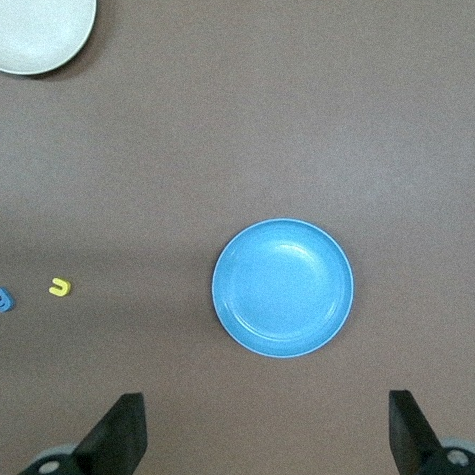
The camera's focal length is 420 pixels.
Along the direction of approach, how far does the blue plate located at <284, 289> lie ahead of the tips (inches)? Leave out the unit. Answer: 16.9
